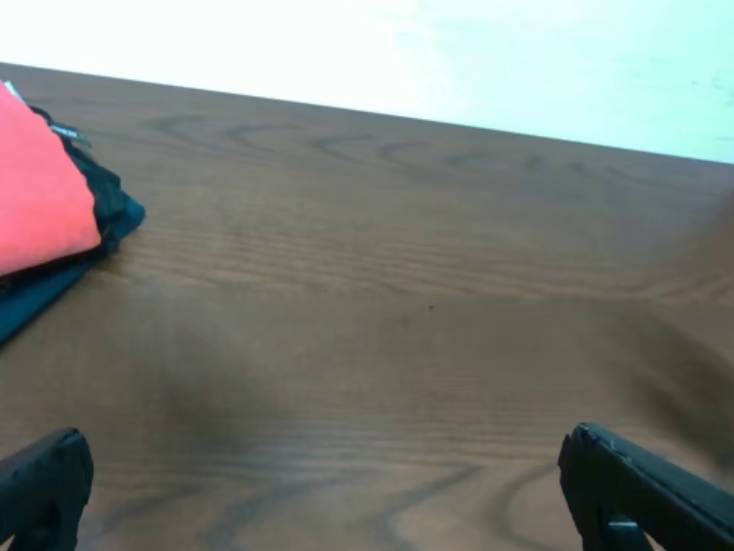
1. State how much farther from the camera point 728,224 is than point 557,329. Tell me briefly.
The gap is 27.5 centimetres.
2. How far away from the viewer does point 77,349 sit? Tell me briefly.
The depth is 37.0 centimetres.
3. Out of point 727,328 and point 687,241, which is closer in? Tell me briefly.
Point 727,328 is in front.
